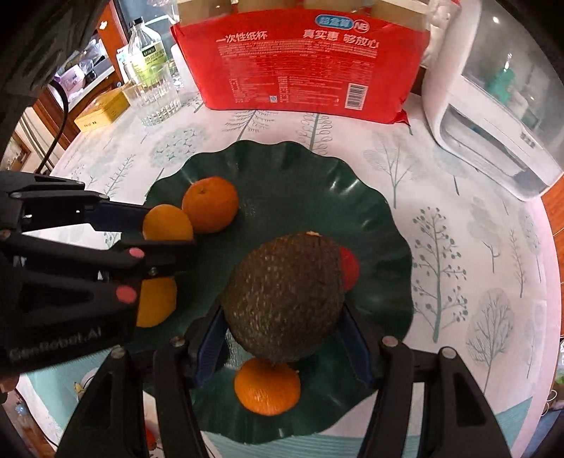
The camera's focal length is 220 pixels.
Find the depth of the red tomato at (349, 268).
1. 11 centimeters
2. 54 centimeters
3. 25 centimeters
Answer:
1. 11 centimeters
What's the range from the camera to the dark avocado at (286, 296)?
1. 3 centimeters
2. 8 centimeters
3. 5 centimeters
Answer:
2. 8 centimeters
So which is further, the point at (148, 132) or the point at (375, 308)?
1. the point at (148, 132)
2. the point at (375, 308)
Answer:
1. the point at (148, 132)
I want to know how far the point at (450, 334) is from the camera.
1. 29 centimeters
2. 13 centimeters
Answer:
2. 13 centimeters
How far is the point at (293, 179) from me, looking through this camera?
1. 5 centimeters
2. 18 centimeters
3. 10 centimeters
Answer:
2. 18 centimeters
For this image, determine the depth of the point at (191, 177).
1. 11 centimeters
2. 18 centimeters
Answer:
2. 18 centimeters
